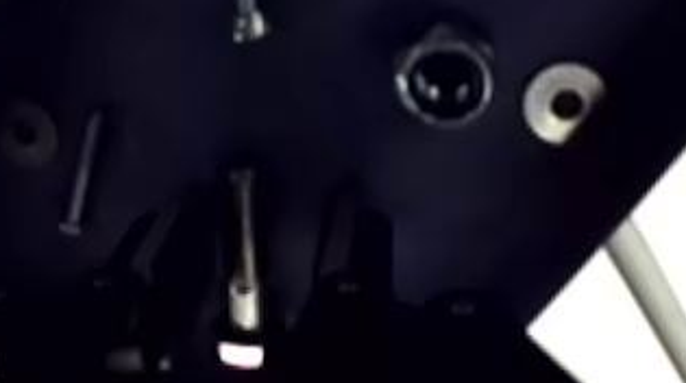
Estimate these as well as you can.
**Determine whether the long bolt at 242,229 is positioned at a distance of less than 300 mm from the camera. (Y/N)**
Y

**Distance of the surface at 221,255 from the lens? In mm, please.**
184 mm

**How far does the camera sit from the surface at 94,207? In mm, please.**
194 mm

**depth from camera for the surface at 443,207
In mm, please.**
180 mm

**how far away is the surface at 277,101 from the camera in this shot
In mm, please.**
173 mm

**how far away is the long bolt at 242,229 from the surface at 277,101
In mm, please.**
29 mm

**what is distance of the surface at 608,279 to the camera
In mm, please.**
191 mm

